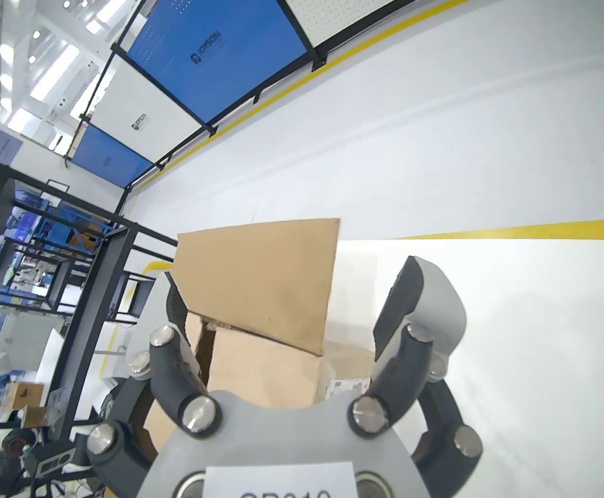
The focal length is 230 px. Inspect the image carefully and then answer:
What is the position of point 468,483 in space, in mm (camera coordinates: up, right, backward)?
(-236, 178, -206)

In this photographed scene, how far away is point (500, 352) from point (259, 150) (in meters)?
2.029

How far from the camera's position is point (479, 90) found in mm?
963

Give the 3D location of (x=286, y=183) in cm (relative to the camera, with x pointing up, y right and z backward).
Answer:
(44.9, -5.7, -156.5)

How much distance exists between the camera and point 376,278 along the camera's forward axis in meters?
0.341

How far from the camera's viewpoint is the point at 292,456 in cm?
5.2

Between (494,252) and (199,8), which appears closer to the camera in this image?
(494,252)

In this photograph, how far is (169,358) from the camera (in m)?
0.071

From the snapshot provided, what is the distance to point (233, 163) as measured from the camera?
212.9cm

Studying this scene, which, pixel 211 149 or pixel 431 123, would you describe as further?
pixel 211 149

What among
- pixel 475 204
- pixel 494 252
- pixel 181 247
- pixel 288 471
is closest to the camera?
pixel 288 471

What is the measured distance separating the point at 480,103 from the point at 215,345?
139.4 cm

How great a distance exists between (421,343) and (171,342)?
8.0 centimetres

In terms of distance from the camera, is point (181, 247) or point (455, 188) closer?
point (181, 247)

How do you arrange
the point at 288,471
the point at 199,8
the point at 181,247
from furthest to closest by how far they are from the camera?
the point at 199,8 → the point at 181,247 → the point at 288,471

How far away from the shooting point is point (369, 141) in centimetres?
126.1

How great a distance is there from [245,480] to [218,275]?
0.249 m

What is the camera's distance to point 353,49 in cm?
164.4

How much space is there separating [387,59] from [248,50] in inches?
47.79

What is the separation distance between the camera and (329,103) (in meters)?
1.602

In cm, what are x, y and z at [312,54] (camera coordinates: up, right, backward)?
(166.1, 16.1, -184.2)

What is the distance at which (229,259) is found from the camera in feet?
0.903

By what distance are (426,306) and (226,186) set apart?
7.025 ft
